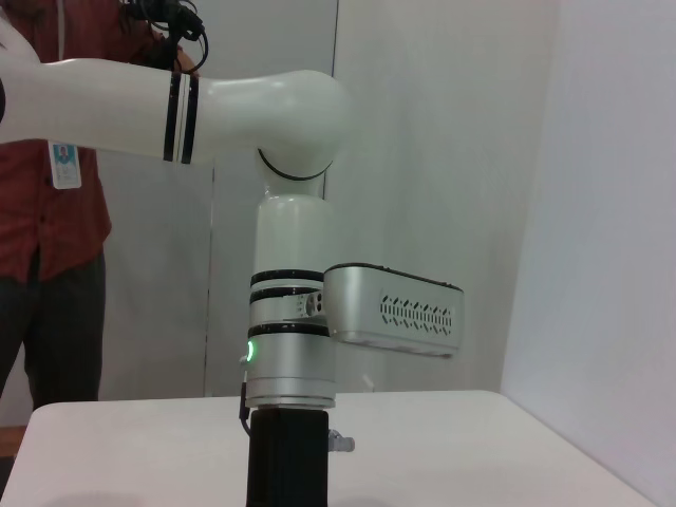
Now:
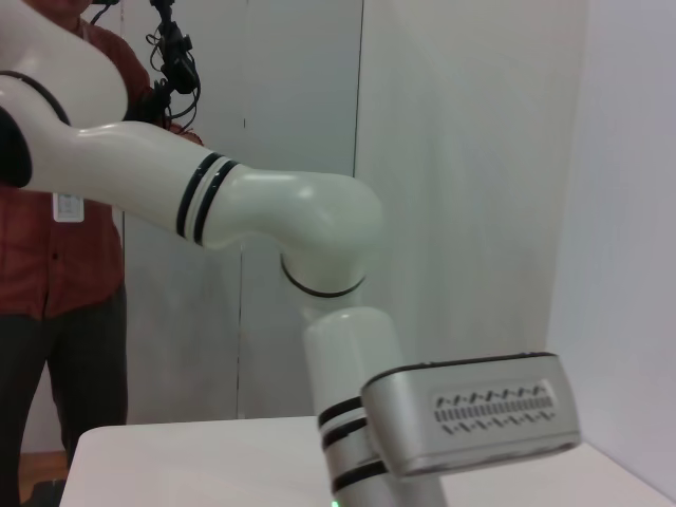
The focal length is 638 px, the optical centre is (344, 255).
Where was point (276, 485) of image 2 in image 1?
[231, 465]
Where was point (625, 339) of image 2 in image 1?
[585, 328]
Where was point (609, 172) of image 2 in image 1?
[577, 162]
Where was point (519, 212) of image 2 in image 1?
[489, 200]
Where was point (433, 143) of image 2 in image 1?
[408, 127]
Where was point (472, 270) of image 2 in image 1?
[442, 256]
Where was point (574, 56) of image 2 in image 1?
[549, 44]
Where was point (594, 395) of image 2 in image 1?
[552, 383]
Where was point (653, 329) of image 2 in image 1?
[612, 319]
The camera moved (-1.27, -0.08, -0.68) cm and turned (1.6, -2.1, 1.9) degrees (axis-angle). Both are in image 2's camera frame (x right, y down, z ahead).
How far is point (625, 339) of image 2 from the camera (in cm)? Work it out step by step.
Match in image 1: (585, 328)
Lens distortion: small
Corrected for the turn = (585, 328) rotated by (-1.6, 2.1, -1.9) degrees = (616, 339)
Shift in x = 616 - 625 = -9 px, too small to triangulate
Depth by eye ~ 72.1 cm
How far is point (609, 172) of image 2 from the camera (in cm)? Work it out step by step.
Match in image 1: (577, 162)
Lens distortion: small
Corrected for the turn = (577, 162) rotated by (-1.6, 2.1, -1.9) degrees = (600, 171)
Shift in x = 600 - 609 = -9 px, too small to triangulate
Depth by eye ~ 76.0 cm
